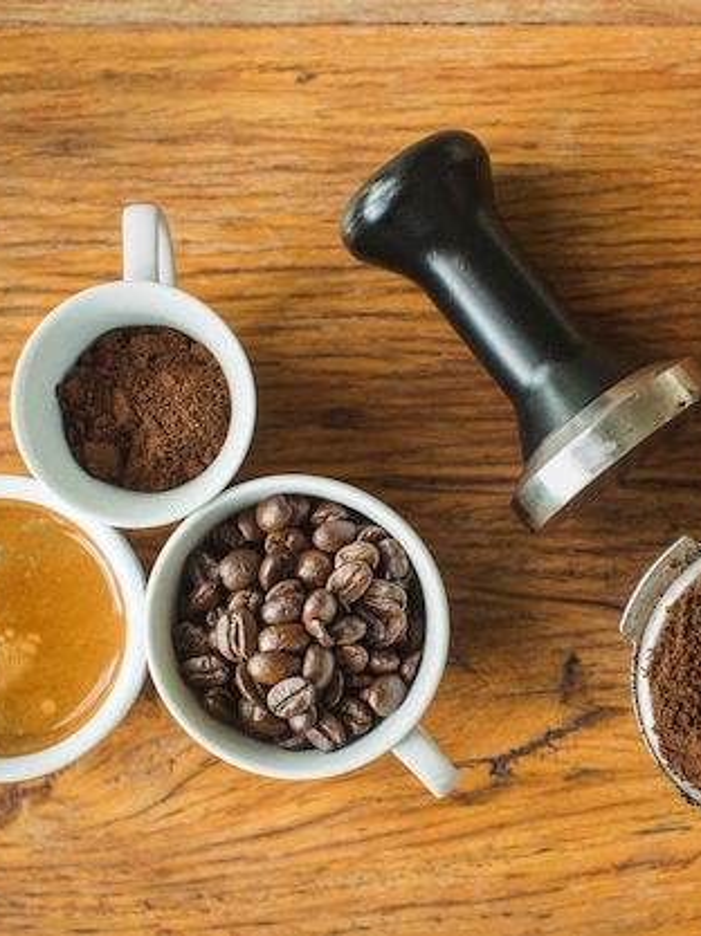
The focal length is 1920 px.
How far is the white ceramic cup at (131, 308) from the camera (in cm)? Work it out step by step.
Endpoints: (152, 204), (129, 530)
Real span ≈ 7.9 cm
Apparent span = sqrt((152 - 129)^2 + (530 - 204)^2) = 327 px
Distance from the camera = focal length * real span / apparent span = 1920 * 7.9 / 327 = 46.4 cm
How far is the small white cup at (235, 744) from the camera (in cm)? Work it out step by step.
Endpoints: (298, 475), (298, 782)
Real span ≈ 7.3 cm
Apparent span = 782 - 475 = 307 px
Distance from the camera = focal length * real span / apparent span = 1920 * 7.3 / 307 = 45.7 cm
